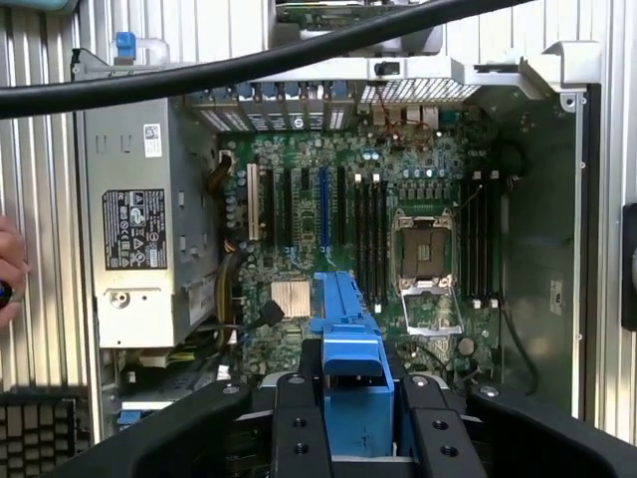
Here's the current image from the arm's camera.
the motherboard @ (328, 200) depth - 46 cm
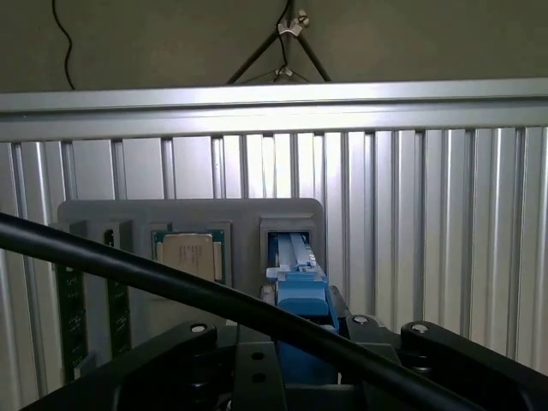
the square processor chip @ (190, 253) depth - 25 cm
